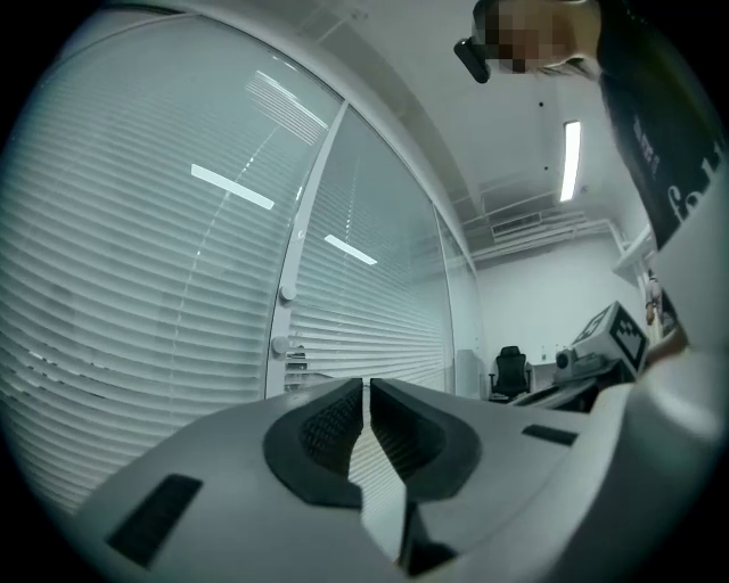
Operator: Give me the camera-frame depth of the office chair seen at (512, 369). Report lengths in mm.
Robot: 2463 millimetres
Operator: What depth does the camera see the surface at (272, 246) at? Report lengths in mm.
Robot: 343 millimetres
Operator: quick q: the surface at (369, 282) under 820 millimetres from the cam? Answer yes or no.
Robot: Yes
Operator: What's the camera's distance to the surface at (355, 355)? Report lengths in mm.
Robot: 467 millimetres
